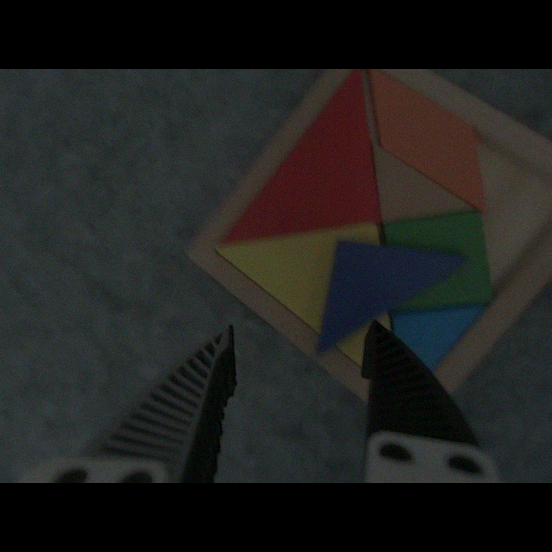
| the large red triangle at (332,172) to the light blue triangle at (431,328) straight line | 2.9in |
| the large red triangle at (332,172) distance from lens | 6.4in |
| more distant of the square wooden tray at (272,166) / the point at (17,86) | the point at (17,86) |
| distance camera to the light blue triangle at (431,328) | 6.0in |
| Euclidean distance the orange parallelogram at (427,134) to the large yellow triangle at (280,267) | 3.1in |
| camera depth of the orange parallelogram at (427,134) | 6.1in |
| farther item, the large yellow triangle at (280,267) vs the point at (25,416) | the point at (25,416) |
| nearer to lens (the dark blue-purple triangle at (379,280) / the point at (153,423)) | the point at (153,423) |
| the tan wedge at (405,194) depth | 6.2in |
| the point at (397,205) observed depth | 6.2in |
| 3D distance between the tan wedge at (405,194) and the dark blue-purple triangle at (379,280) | 1.5in |
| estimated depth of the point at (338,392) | 6.6in |
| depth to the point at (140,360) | 7.3in |
